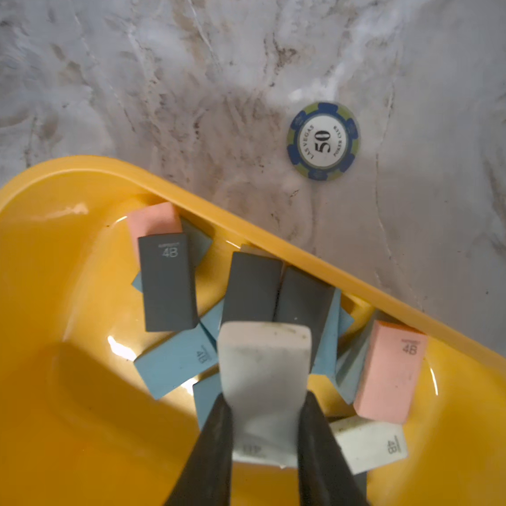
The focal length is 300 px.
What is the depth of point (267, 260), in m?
0.142
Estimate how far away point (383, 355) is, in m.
0.142
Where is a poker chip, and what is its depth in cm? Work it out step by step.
Position in the image: (324, 129)
Endpoints: (287, 141), (359, 141)
Apparent span = 359 - 287 = 72 px
Real span: about 4.0 cm
Depth = focal length * real span / apparent span = 300 * 4.0 / 72 = 16.7 cm
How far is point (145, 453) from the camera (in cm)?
18.1
